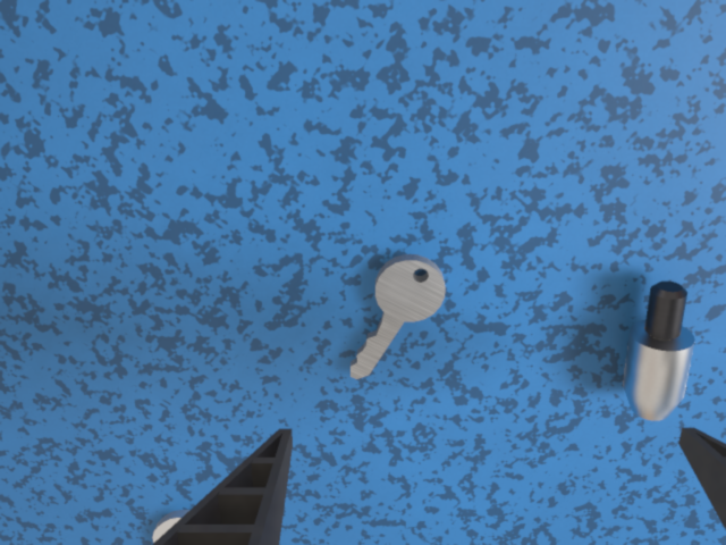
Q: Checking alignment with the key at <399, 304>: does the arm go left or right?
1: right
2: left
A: 2
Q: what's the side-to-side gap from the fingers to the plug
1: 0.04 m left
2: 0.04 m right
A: 2
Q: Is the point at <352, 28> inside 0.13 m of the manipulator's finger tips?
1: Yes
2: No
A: 1
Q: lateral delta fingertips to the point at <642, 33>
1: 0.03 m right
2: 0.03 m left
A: 1
